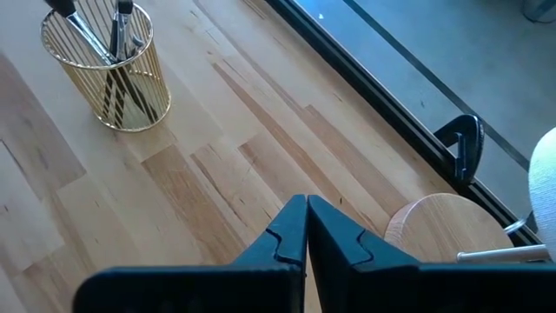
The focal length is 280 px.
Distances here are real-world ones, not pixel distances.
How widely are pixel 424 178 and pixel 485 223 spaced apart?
3.04 inches

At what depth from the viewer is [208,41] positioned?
0.367 metres

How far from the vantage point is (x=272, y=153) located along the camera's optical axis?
319 mm

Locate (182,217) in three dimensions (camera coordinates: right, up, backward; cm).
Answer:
(-9.9, -5.8, -27.1)

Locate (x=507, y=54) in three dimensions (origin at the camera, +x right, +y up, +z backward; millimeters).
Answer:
(1475, 685, -1839)

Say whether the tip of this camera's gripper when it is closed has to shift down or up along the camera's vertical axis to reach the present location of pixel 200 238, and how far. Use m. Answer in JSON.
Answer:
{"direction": "down", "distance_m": 0.058}

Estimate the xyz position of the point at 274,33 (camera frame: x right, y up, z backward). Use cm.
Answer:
(-1.4, 17.6, -39.6)

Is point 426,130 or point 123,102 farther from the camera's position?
point 426,130

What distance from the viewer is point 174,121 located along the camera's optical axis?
311mm

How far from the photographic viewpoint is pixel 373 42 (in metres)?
1.641

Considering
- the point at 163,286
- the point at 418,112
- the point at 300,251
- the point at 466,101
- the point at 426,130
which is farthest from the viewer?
the point at 466,101

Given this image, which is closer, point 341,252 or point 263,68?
point 341,252

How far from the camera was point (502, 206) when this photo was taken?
328mm

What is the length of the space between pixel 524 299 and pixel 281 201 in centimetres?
26.7

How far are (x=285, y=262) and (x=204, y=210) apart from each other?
0.772 feet

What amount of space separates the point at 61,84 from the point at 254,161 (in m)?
0.225

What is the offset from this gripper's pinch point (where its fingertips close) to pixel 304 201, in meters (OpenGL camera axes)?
(-0.003, 0.003, 0.011)

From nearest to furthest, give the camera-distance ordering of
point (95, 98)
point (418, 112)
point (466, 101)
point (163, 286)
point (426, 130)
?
point (163, 286)
point (95, 98)
point (426, 130)
point (418, 112)
point (466, 101)

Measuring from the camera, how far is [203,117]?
0.320 m

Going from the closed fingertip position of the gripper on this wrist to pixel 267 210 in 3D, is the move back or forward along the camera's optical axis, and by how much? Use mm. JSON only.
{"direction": "forward", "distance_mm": 182}

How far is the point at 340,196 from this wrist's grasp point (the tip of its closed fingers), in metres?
0.213

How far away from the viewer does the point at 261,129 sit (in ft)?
1.079

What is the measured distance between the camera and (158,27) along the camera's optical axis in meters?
0.360

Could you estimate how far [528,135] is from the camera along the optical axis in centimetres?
156.2

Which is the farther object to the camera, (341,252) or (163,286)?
(341,252)

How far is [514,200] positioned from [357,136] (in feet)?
4.743

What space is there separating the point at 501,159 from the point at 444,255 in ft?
4.996
